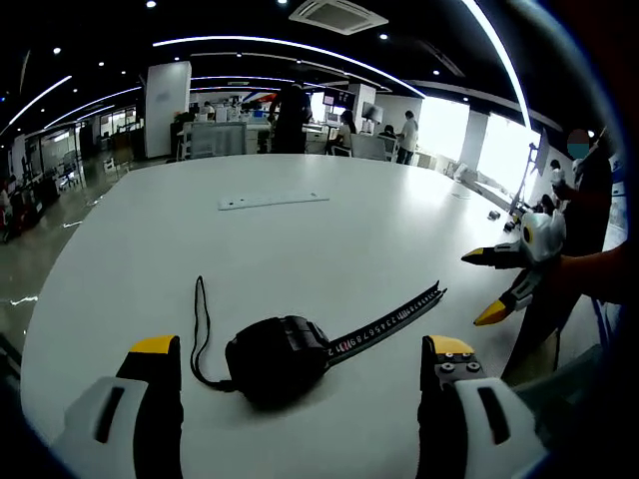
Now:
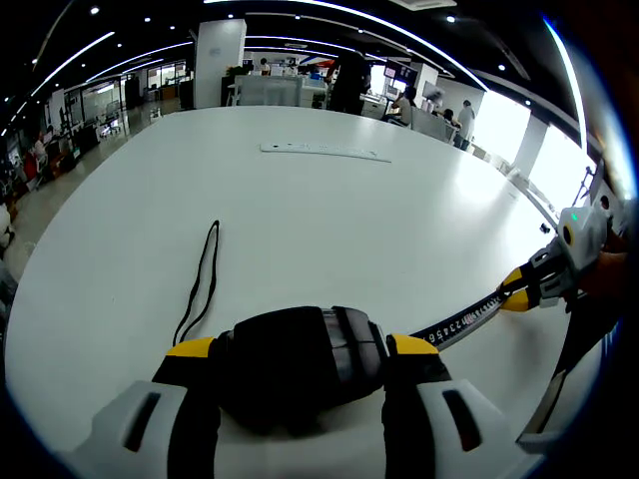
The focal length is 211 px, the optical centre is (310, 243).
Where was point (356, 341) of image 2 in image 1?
[299, 330]
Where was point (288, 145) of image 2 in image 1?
[241, 200]
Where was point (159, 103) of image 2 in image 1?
[112, 152]
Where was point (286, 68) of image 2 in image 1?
[229, 107]
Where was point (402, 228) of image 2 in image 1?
[343, 255]
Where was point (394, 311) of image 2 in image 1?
[342, 318]
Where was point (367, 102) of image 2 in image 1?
[310, 133]
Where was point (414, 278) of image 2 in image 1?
[356, 292]
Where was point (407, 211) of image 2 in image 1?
[347, 240]
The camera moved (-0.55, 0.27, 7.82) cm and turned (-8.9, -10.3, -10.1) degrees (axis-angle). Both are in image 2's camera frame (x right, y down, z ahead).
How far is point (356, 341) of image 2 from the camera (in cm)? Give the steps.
Match in image 1: (299, 330)
Lens distortion: too large to triangulate
Estimated depth ≈ 7.2 cm
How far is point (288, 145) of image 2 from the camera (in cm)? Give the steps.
Match in image 1: (241, 200)
Lens distortion: too large to triangulate
Estimated depth ≈ 41.1 cm
